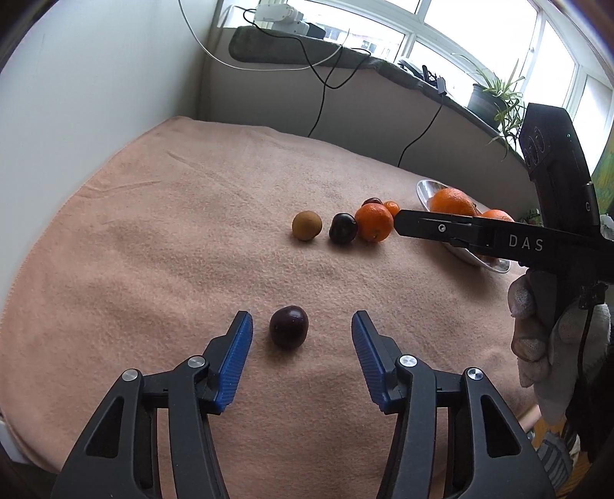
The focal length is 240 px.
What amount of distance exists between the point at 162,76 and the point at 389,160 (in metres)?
0.512

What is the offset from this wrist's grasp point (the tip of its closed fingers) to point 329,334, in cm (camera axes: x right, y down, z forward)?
(1.7, 1.5, 1.2)

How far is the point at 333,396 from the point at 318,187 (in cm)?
21.4

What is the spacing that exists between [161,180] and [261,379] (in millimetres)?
208

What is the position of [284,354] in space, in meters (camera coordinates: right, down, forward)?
(-0.010, 0.057, 0.127)

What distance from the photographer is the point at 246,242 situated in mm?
177

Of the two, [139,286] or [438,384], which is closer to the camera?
[438,384]

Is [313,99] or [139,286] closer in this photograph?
[139,286]

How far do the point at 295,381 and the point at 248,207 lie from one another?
0.151 m

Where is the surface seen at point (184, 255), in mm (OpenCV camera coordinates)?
(-84, 0, 153)

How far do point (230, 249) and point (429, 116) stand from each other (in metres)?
0.549

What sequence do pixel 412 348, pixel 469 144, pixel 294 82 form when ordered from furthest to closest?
1. pixel 469 144
2. pixel 294 82
3. pixel 412 348

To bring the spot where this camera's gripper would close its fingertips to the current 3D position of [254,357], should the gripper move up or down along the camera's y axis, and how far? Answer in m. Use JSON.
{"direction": "down", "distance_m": 0.022}

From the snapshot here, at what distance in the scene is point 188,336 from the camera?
0.116 m

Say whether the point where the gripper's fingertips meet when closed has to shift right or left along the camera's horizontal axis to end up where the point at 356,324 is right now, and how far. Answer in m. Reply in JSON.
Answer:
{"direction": "right", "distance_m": 0.026}

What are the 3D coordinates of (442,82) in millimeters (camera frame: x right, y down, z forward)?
(341, -420, 381)

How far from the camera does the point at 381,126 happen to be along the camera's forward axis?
0.458 metres

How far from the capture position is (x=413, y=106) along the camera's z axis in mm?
417

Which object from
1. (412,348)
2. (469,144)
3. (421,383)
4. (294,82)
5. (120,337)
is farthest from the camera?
(469,144)

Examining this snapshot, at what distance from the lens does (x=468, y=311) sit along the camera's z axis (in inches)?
7.35

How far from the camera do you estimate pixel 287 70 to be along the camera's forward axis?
1.216 ft

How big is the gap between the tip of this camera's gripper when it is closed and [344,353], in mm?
37

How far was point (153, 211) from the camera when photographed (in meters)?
0.172

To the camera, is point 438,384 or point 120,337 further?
point 120,337

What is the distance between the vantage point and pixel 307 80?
387 millimetres

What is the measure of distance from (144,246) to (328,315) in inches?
5.59

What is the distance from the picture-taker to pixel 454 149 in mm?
488
